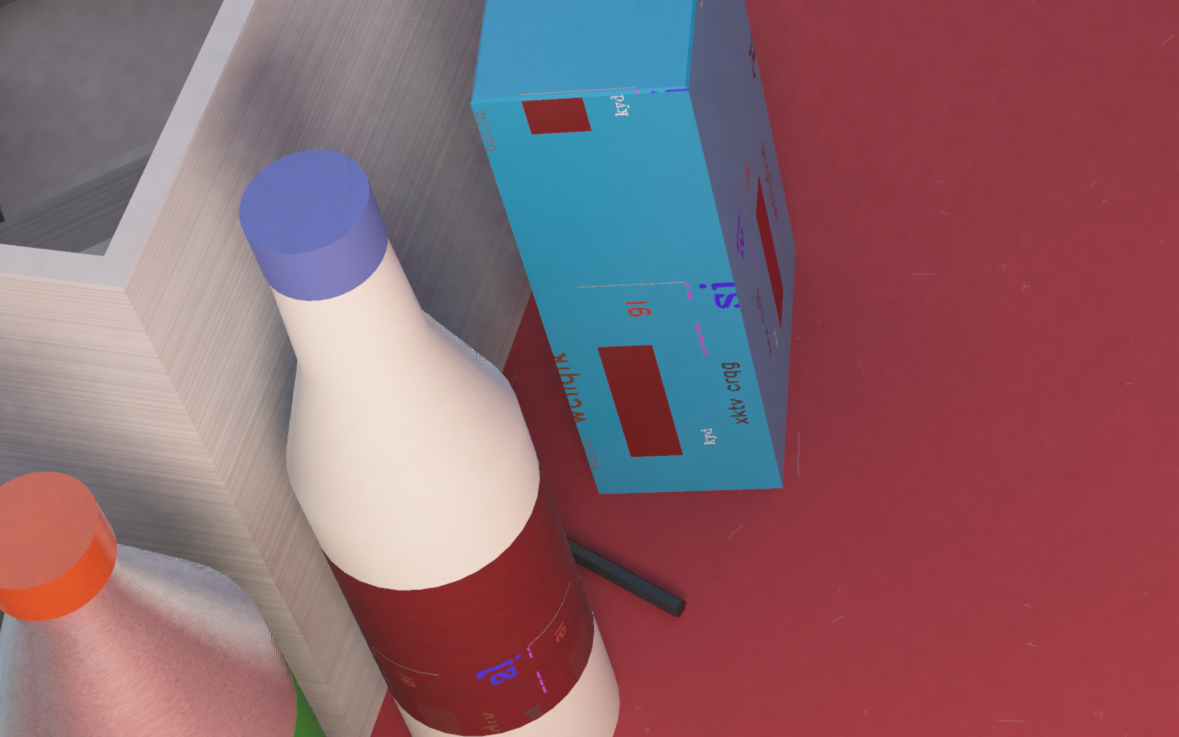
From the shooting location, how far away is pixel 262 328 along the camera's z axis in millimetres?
716

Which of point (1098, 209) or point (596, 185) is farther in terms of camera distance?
point (1098, 209)

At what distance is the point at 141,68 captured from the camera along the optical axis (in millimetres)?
876

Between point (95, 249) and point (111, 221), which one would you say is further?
point (95, 249)

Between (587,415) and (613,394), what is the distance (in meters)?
0.013

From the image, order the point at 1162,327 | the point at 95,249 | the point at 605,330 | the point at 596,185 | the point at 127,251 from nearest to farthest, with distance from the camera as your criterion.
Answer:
the point at 127,251 < the point at 596,185 < the point at 605,330 < the point at 1162,327 < the point at 95,249

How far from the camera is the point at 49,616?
60.9 centimetres

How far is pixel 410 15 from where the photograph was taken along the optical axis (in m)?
0.783

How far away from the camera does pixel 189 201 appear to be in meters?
0.668

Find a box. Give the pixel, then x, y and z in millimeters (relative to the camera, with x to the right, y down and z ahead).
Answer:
(647, 229), at (15, -36, 748)

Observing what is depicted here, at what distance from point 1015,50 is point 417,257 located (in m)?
0.233

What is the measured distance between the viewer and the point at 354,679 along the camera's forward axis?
80.2 centimetres

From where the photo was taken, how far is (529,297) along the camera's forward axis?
90.4cm

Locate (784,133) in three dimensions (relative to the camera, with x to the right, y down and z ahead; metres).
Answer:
(0.063, -0.077, 0.925)

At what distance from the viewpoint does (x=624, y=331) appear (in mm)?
785

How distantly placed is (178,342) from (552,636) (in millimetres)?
138

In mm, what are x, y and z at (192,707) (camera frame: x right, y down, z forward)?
(-89, 76, 636)

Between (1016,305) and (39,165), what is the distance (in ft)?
0.976
